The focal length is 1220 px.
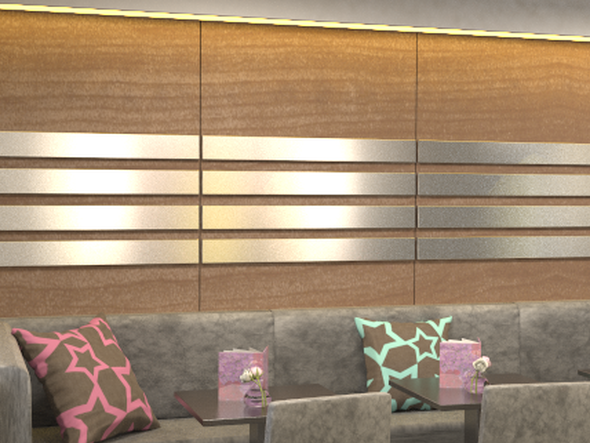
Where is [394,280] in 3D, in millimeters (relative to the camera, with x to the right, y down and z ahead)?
(418, 247, 5071)

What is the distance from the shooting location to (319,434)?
344 cm

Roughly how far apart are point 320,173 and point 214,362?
0.87 meters

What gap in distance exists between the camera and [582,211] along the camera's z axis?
207 inches

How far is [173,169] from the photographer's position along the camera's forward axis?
15.8 ft

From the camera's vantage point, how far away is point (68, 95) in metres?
4.70

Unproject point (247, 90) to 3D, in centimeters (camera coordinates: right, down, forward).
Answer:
(-18, -52, 487)

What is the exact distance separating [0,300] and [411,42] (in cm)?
192

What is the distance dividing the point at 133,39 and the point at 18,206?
2.50ft

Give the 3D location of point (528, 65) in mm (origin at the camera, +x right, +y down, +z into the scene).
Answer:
(1006, -673, 5189)

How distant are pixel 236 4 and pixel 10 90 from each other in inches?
35.1

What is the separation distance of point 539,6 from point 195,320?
6.25ft

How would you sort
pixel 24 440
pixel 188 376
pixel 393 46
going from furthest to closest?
pixel 393 46 → pixel 188 376 → pixel 24 440

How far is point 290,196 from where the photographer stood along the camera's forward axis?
4.94 metres

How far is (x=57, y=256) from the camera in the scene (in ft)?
15.4

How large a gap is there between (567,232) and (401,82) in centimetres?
101

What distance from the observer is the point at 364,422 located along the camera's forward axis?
11.5 ft

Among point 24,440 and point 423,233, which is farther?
point 423,233

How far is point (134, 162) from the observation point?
15.7 ft

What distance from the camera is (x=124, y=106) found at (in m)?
4.75

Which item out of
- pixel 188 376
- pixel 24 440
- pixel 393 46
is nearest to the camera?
pixel 24 440

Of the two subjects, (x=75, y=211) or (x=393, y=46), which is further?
(x=393, y=46)
